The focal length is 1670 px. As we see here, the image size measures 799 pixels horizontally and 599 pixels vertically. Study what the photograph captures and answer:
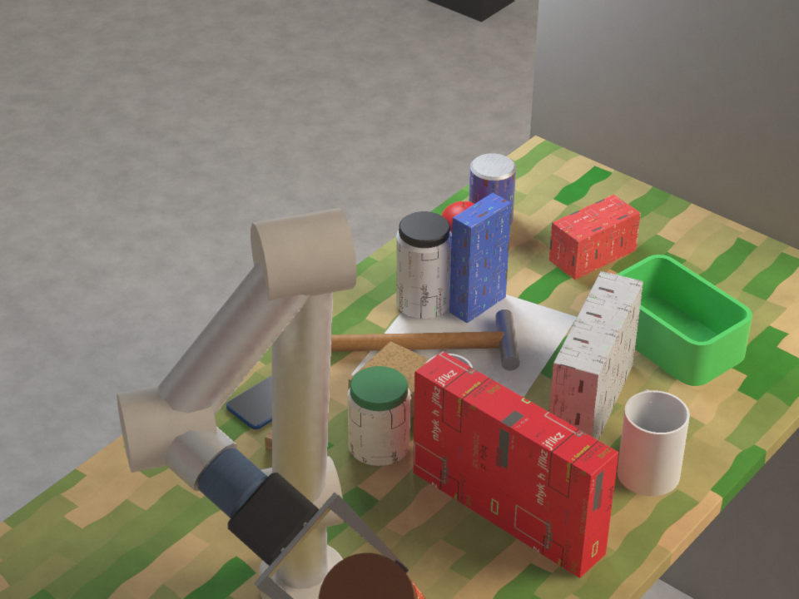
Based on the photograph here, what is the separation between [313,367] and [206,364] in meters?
0.141

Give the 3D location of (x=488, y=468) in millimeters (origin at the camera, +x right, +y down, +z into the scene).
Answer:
(116, 219, 2162)

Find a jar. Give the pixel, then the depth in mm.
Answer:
[423, 264], 2472 mm

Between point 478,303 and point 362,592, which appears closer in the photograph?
point 362,592

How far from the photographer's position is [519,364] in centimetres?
246.5

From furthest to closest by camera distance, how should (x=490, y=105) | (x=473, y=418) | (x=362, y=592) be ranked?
(x=490, y=105) > (x=473, y=418) > (x=362, y=592)

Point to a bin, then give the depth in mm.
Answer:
(690,318), 2547 mm

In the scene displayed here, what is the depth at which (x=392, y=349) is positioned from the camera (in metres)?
2.421

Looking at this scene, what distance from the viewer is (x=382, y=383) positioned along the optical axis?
225.5 cm

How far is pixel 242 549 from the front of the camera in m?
2.177

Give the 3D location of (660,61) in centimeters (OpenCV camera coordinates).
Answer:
(41.9, -38.2, 268.2)

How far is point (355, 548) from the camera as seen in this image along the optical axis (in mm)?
2180

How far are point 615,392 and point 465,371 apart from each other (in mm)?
304

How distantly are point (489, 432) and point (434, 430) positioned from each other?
10.6 cm

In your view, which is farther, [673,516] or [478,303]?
[478,303]

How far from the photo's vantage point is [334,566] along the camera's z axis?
1.527 m

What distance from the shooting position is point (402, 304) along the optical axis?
8.332 feet

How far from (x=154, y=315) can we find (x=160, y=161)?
2.129 ft

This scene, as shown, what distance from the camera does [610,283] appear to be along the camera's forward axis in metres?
2.361
